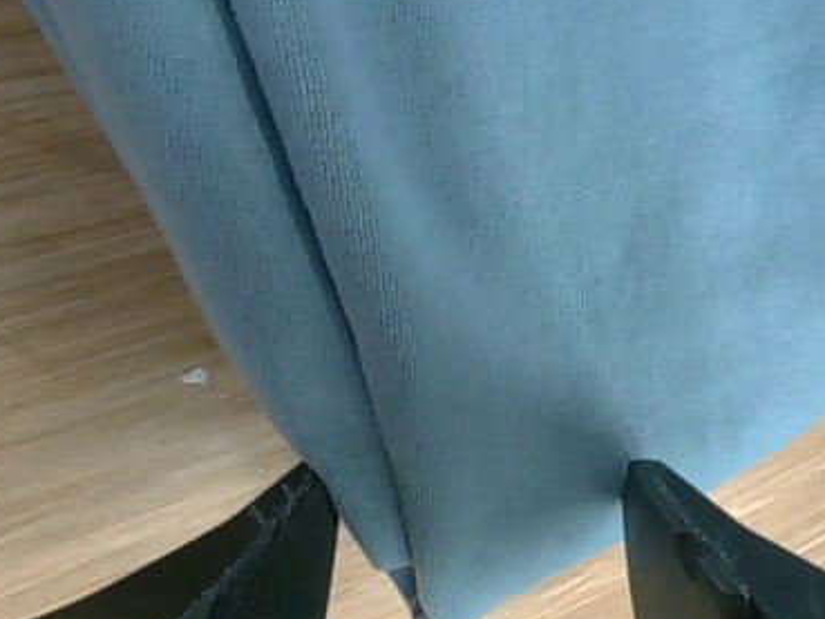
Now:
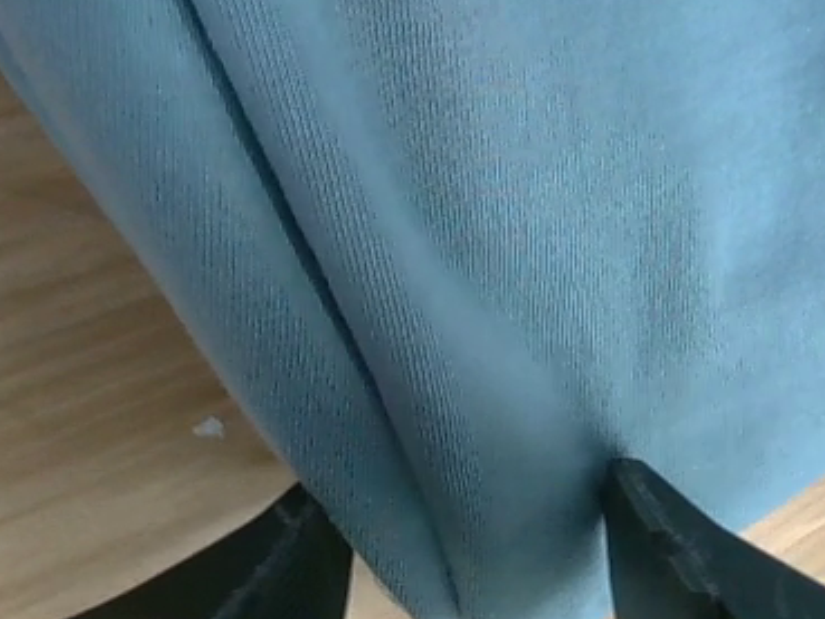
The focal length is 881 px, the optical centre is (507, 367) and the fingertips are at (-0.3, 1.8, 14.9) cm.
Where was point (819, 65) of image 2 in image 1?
[800, 76]
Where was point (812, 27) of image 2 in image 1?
[797, 40]
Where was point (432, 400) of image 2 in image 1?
[407, 360]
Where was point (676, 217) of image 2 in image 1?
[664, 207]
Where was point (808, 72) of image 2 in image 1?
[790, 81]
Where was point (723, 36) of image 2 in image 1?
[713, 42]
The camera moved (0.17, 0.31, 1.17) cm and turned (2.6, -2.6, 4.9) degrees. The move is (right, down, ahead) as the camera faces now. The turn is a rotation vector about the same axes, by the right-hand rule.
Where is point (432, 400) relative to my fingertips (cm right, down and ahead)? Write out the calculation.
Match in image 1: (407, 360)
Lens distortion: small
Corrected for the turn = (407, 360) rotated by (-2.6, 2.6, -4.9) degrees = (449, 407)
Parallax in x = 449 - 432 = 17 px
Pixels from centre = 449 - 507 = -58 px
Depth = (focal length * move right - pixels from centre * move ahead) / parallax = (881 * 0.17 - (-58) * 1.17) / 17 = (149.77 - (-67.86)) / 17 = 217.63 / 17 = 12.8 cm
Right of the camera = (x - centre x) * depth / focal length = (432 - 507) * 12.8 / 881 = -1.1 cm
Down from the camera = (y - centre y) * depth / focal length = (400 - 367) * 12.8 / 881 = 0.5 cm
From the fingertips = (right, down, depth) - fingertips = (-1.1, 0.5, 12.8) - (-0.3, 1.8, 14.9) = (-0.8, -1.3, -2.1) cm
Between the fingers? no
